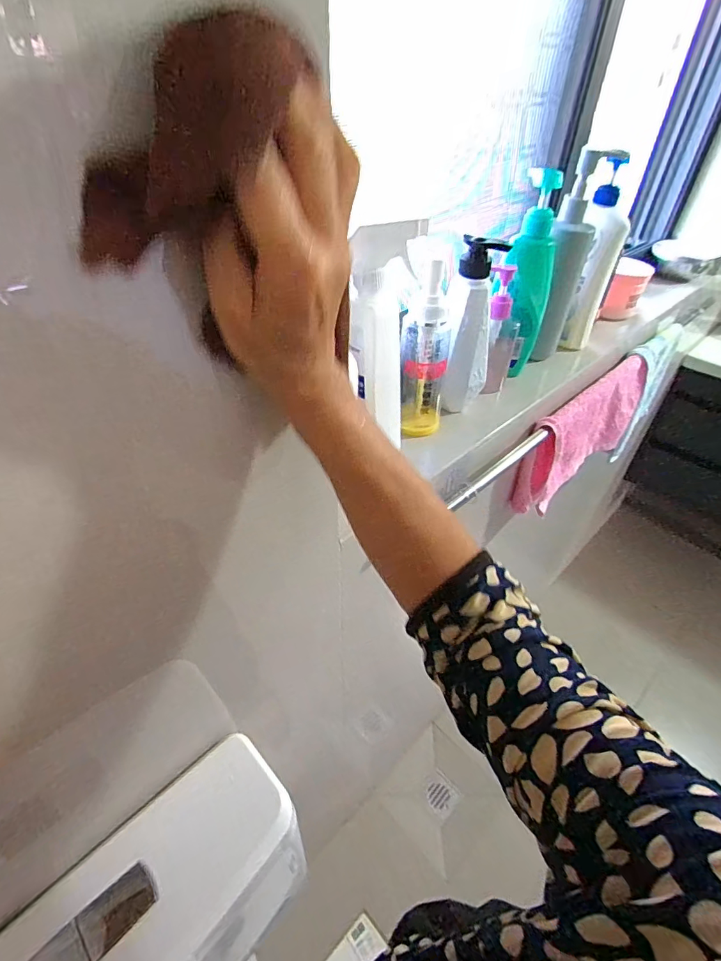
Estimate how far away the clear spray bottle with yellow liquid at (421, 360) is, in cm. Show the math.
Opposite edges: (432, 260), (432, 434)
Real size: about 20.0 cm
Size in pixels = 434 - 260 = 174 px
Focal length: about 460 px
Distance from the camera = focal length * real size / size in pixels = 460 * 20.0 / 174 = 52.9 cm
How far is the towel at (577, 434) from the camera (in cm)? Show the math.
Opposite edges: (510, 497), (646, 372)
Real size: about 31.4 cm
Size in pixels = sqrt((646 - 510)^2 + (497 - 372)^2) = 185 px
Distance from the camera = focal length * real size / size in pixels = 460 * 31.4 / 185 = 78.1 cm
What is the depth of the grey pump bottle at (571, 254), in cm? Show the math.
Opposite edges: (587, 146), (552, 354)
Real size: about 30.0 cm
Size in pixels = sqrt((587 - 552)^2 + (354 - 146)^2) = 211 px
Distance from the camera = focal length * real size / size in pixels = 460 * 30.0 / 211 = 65.4 cm
